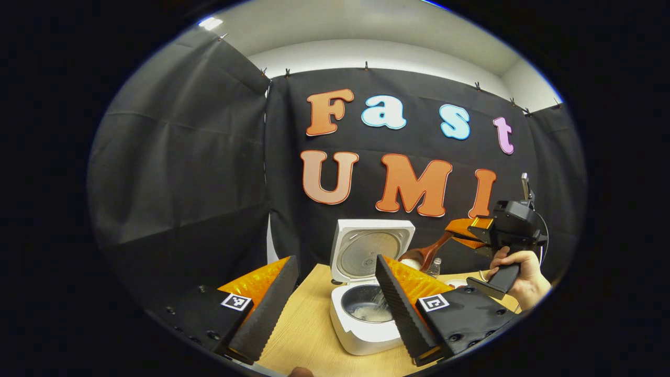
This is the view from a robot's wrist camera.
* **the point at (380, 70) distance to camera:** 29 inches
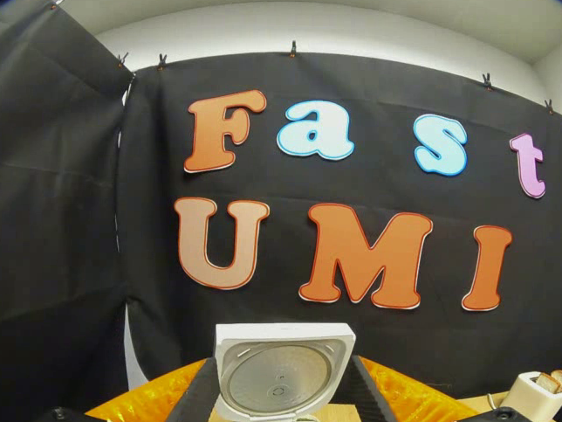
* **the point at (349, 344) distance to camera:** 15 inches
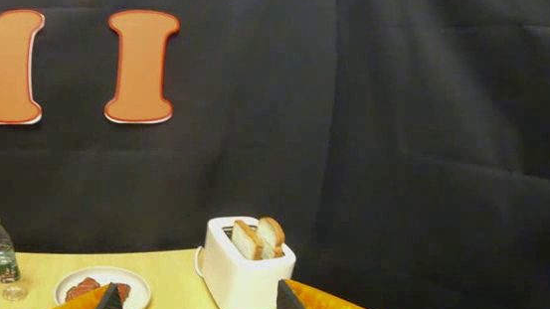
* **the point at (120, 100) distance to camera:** 26 inches
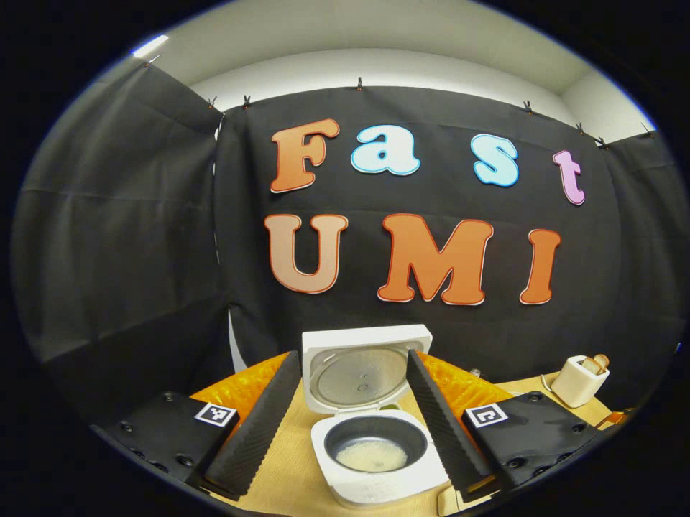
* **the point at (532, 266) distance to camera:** 24 inches
